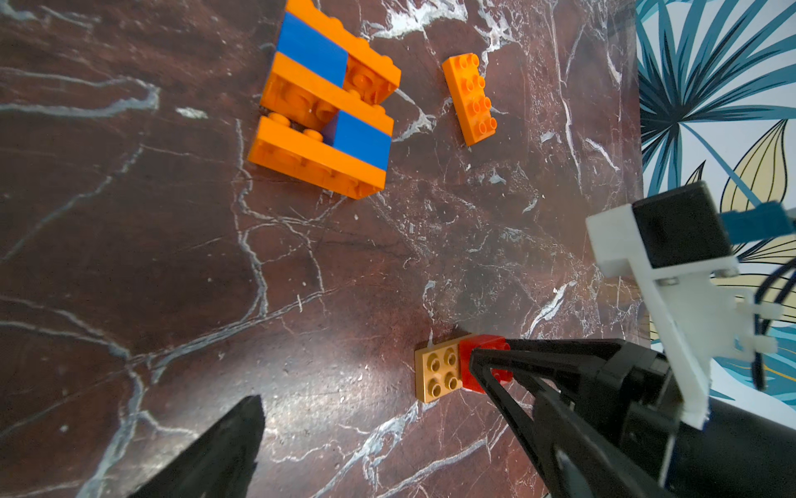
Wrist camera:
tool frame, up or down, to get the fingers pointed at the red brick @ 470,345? Down
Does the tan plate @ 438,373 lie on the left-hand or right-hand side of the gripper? Right
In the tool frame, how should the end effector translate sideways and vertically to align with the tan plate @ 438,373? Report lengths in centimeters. Right: 3.0 cm; down: 7.6 cm
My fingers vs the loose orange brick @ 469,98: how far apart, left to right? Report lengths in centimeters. Right: 6.0 cm
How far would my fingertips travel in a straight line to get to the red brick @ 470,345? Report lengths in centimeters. ~12.4 cm
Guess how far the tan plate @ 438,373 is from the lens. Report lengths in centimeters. ~19.8 cm
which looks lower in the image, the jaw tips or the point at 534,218 The jaw tips
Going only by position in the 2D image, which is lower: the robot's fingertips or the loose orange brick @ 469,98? The robot's fingertips
